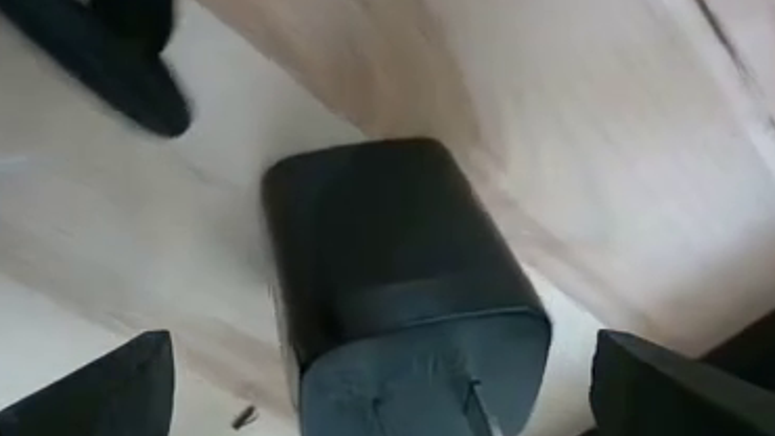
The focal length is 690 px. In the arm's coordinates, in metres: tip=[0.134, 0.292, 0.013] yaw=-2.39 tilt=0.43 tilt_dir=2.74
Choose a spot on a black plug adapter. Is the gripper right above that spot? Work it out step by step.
Black plug adapter: pixel (399, 330)
Spot straight below the gripper: (400, 367)
Offset right in the picture ≈ -0.006 m
Offset up in the picture ≈ 0.026 m
Picture right, in the arm's axes = (cos(yaw), sin(yaw)) = (cos(-2.39), sin(-2.39)) = (-0.731, -0.683)
Picture up, in the arm's axes = (-sin(yaw), cos(yaw)) = (0.683, -0.731)
Move = offset right × picture right + offset up × picture up = -0.006 × (-0.731, -0.683) + 0.026 × (0.683, -0.731) = (0.022, -0.015) m
Goal = tip + move = (0.134, 0.292) + (0.022, -0.015) = (0.156, 0.277) m
Length of the move = √(0.022² + (-0.015)²) = 0.027 m
Lined up (within 0.02 m)? 0.027 ≥ 0.02, so no
